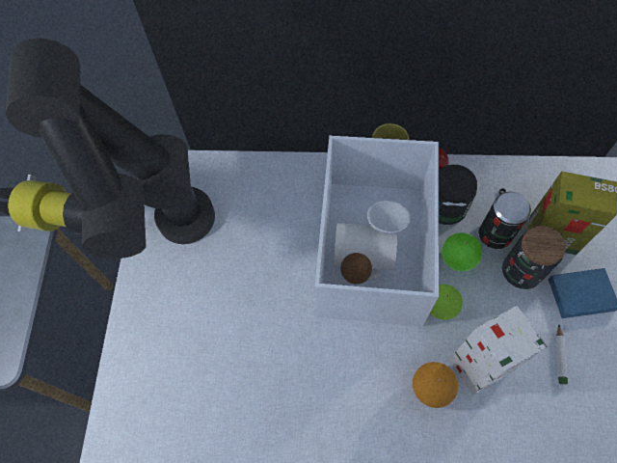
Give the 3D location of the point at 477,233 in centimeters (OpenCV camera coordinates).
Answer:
(34.0, 0.5, 115.0)

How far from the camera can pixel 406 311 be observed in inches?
39.29

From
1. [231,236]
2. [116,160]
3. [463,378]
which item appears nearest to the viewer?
[116,160]

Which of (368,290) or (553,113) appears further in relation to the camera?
(553,113)

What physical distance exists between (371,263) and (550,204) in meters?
0.336

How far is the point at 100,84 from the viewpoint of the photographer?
220.9cm

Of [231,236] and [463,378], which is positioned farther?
[231,236]

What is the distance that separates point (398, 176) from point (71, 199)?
0.624m

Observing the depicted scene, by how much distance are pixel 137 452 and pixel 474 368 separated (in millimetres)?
600

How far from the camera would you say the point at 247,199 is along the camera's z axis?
1.201 m

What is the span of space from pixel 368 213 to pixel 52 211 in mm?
538

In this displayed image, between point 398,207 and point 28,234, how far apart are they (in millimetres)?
948

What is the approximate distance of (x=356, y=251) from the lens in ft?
3.398

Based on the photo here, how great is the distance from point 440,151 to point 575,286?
14.31 inches

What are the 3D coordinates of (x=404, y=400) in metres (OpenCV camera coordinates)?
(0.171, 0.301, 1.013)

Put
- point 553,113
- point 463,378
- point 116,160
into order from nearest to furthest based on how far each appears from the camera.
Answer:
point 116,160
point 463,378
point 553,113

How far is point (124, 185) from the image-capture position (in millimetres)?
844

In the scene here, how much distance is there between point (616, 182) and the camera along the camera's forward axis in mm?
992

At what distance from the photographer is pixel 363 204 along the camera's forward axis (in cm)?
118.4

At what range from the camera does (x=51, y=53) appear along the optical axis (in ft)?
2.500

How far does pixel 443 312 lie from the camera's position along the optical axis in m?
1.030

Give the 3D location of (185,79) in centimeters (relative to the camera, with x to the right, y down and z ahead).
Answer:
(-31.3, -38.6, 142.9)
